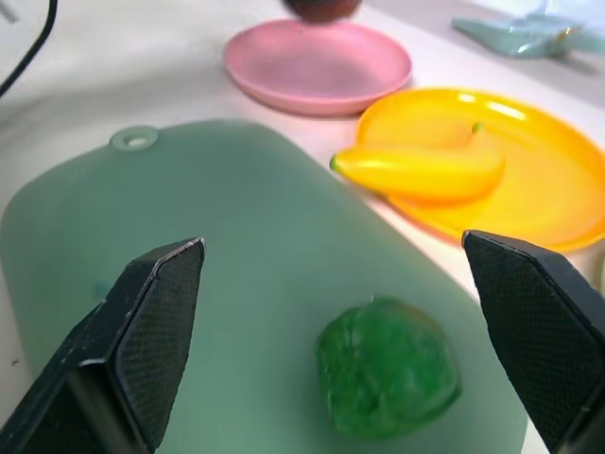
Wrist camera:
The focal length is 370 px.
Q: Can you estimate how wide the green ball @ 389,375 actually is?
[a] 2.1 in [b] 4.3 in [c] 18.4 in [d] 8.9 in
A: [a] 2.1 in
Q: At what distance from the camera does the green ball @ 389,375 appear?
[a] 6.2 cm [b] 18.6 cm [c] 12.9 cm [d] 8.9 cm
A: [c] 12.9 cm
